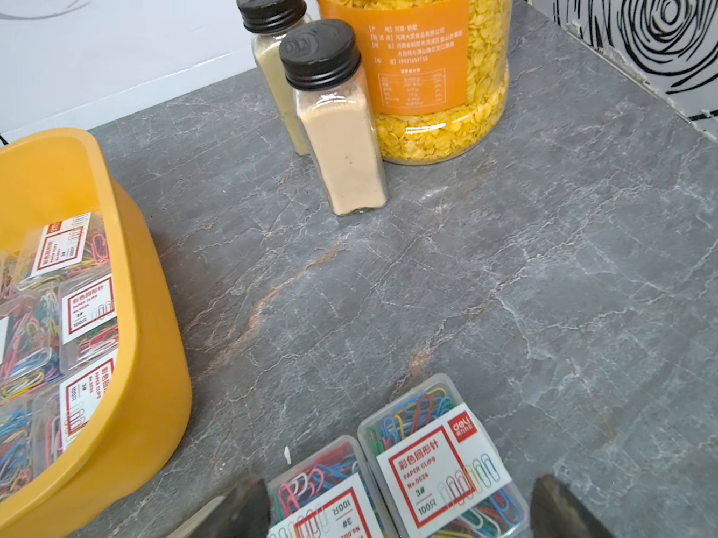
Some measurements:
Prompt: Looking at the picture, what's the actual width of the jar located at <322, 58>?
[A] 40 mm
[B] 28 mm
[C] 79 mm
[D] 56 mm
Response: A

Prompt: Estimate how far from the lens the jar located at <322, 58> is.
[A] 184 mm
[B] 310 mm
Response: A

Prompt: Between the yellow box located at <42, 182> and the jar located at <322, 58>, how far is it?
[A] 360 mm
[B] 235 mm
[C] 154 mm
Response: B

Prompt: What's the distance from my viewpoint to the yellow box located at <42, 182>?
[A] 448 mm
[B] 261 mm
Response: B

